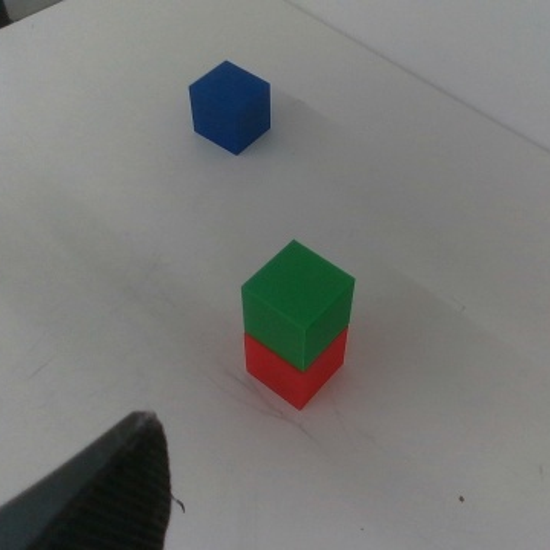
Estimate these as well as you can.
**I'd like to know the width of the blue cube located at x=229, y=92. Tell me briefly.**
Maybe 7.9 cm.

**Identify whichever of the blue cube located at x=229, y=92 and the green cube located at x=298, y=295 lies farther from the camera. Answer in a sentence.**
The more distant is the blue cube.

